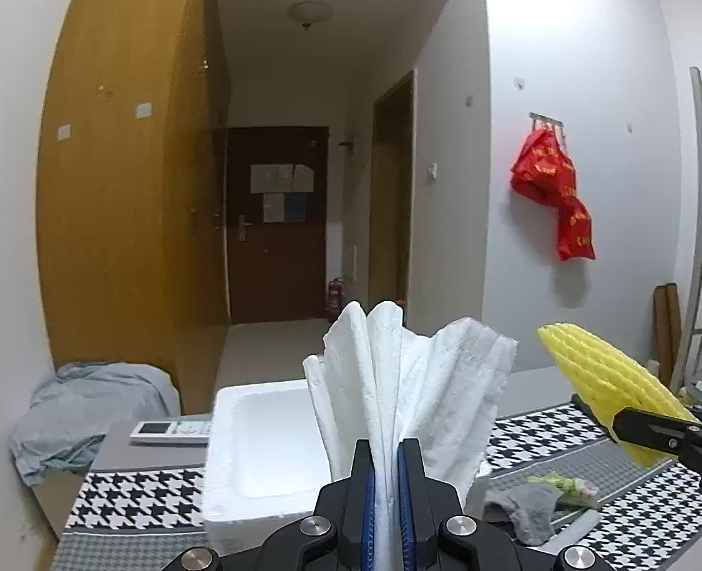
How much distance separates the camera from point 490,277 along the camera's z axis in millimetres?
1552

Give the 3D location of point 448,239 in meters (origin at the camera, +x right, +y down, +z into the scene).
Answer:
(0.476, -0.234, 1.850)

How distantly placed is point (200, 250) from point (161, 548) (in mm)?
2162

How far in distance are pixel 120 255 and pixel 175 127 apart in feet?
1.878

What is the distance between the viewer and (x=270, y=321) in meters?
4.057

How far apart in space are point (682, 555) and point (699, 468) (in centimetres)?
29.8

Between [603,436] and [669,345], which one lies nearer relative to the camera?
[603,436]

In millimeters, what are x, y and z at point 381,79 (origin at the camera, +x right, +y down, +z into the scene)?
(204, -1676, 2774)

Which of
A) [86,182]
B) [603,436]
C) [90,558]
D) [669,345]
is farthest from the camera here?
[669,345]

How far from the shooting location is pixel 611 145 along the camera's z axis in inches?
63.38

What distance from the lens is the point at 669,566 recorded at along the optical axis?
208 mm

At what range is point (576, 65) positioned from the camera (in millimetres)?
1485

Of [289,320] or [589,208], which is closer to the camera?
[589,208]

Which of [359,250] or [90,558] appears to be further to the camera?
[359,250]

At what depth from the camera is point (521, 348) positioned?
5.425 ft

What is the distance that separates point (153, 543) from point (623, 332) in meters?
2.374

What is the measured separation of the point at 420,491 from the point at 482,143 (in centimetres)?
168.0

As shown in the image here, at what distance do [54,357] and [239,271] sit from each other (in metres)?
2.680

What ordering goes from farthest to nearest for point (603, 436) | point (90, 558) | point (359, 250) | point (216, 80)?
point (359, 250), point (216, 80), point (603, 436), point (90, 558)

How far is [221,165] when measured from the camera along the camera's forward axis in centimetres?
349.7

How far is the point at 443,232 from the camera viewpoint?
74.66 inches

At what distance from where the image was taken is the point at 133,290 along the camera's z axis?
1.323 meters

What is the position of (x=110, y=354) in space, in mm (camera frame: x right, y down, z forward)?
(-990, 235, 1334)
